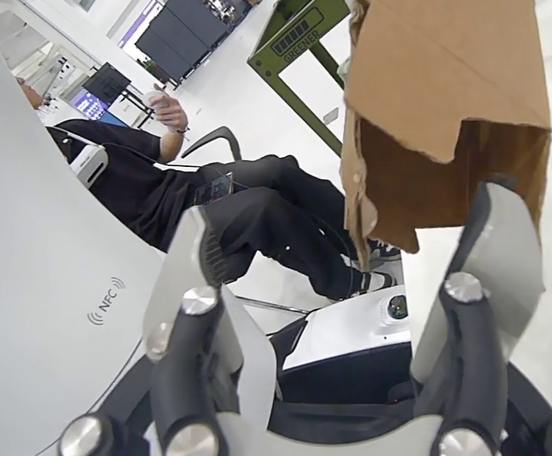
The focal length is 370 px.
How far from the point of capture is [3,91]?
0.273 metres

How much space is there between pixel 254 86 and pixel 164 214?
7.659 feet

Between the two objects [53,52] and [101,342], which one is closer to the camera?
[101,342]

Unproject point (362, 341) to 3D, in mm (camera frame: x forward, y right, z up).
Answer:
(685, 156, -214)

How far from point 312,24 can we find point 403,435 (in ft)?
2.182

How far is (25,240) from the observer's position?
0.876 ft

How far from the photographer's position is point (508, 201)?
0.087 meters

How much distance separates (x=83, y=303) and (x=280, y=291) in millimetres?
1377

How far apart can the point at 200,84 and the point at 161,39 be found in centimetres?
73.6

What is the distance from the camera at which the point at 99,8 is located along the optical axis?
5075 mm

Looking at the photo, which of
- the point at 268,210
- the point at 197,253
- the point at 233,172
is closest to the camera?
the point at 197,253

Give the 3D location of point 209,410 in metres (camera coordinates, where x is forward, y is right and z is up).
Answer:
(0.072, -0.012, -0.033)

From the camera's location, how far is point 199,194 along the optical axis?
1055 mm

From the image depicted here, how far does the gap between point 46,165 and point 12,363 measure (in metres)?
0.138

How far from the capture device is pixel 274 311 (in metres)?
1.599

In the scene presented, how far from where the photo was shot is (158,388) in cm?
7.5

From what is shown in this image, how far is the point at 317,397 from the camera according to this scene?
2.701 feet

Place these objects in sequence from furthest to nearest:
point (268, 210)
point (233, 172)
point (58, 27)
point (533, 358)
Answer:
point (58, 27)
point (233, 172)
point (268, 210)
point (533, 358)

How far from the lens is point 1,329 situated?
0.815 ft

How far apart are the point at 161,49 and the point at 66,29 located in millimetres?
957

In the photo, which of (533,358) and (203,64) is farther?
(203,64)

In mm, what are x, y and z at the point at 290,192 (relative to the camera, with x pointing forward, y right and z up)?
(977, 32, 93)

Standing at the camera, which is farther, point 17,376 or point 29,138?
point 29,138
